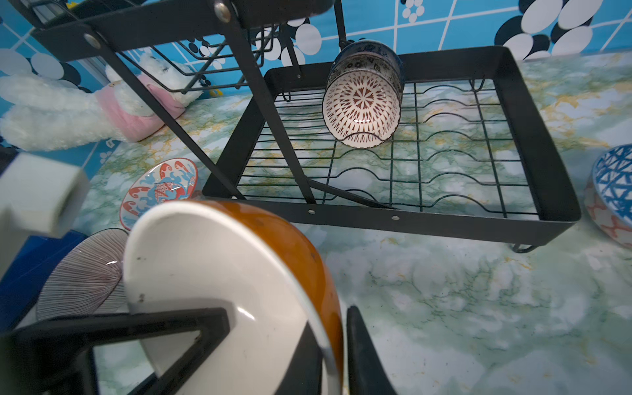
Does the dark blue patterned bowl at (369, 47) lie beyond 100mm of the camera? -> yes
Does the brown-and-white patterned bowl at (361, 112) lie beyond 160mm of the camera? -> yes
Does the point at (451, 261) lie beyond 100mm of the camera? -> yes
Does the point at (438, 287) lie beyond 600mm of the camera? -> no
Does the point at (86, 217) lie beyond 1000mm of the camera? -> no
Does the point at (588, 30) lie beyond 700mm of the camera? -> no
